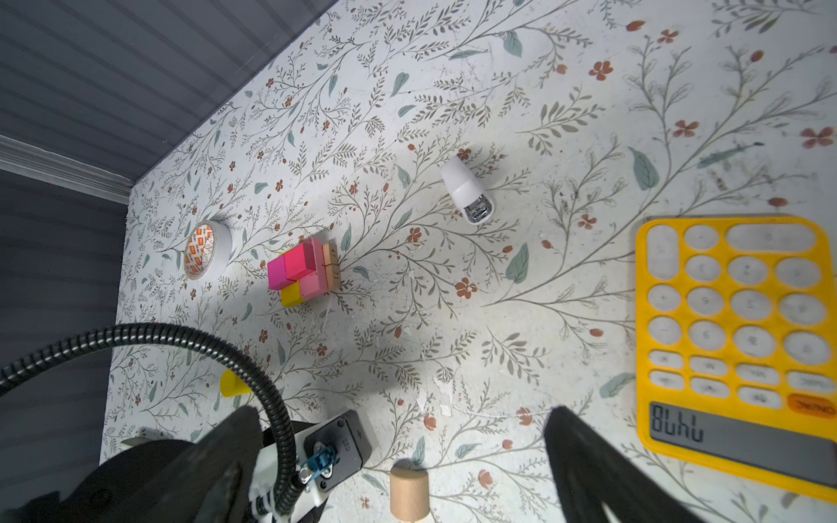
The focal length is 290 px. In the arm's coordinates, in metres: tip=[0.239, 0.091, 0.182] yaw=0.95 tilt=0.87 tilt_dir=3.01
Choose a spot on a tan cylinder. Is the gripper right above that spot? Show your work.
Tan cylinder: at (408, 482)
Spot straight below the gripper: (504, 373)
Gap right in the picture ≈ -0.082 m
Gap up in the picture ≈ -0.082 m
Picture right, in the arm's axes = (cos(yaw), sin(yaw)) = (cos(0.95), sin(0.95)) = (0.582, 0.813)
Picture up, in the arm's axes = (-sin(yaw), cos(yaw)) = (-0.813, 0.582)
Move = gap right · picture right + gap up · picture up = -0.082 · (0.582, 0.813) + (-0.082) · (-0.813, 0.582) = (0.019, -0.114) m
New position = tip + move = (0.239, 0.091) + (0.019, -0.114) = (0.258, -0.023) m
Length of the move = √(0.019² + (-0.114)²) = 0.116 m
Lined up (within 0.02 m)? 0.116 ≥ 0.02, so no
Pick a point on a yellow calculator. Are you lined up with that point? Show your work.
Yellow calculator: at (736, 336)
Spot straight below the gripper: (504, 373)
Gap right in the picture ≈ 0.137 m
Gap up in the picture ≈ 0.025 m
Picture right, in the arm's axes = (cos(yaw), sin(yaw)) = (cos(0.95), sin(0.95)) = (0.582, 0.813)
Picture up, in the arm's axes = (-sin(yaw), cos(yaw)) = (-0.813, 0.582)
Move = gap right · picture right + gap up · picture up = 0.137 · (0.582, 0.813) + 0.025 · (-0.813, 0.582) = (0.059, 0.126) m
New position = tip + move = (0.239, 0.091) + (0.059, 0.126) = (0.298, 0.217) m
Length of the move = √(0.059² + 0.126²) = 0.139 m
Lined up (within 0.02 m)? 0.139 ≥ 0.02, so no
